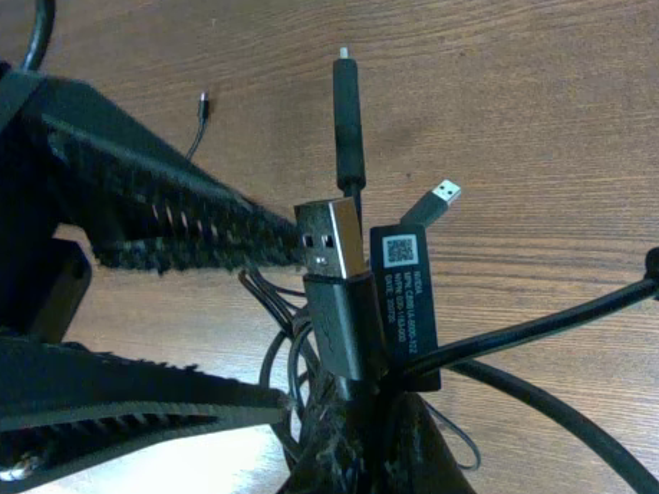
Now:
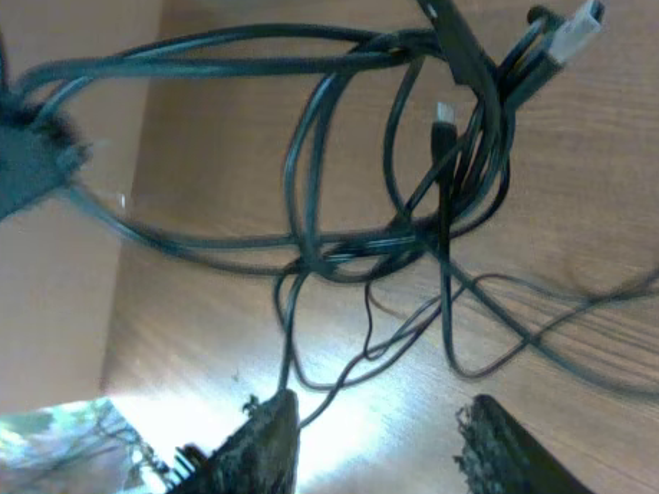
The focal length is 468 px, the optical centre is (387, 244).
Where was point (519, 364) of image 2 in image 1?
hidden
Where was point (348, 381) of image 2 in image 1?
hidden
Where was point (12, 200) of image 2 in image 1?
moved
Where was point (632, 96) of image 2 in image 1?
[391, 28]
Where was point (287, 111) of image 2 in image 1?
hidden
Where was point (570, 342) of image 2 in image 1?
hidden
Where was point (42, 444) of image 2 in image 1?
out of view
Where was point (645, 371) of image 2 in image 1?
[466, 280]
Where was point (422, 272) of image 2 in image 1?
hidden
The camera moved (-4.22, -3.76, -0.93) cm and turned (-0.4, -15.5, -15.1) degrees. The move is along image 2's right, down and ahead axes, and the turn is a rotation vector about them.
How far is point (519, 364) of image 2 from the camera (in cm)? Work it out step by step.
Match in image 1: hidden, so can't triangulate
Depth ≈ 37.4 cm
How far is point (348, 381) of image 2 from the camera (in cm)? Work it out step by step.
Match in image 1: hidden, so can't triangulate
Depth ≈ 49.1 cm
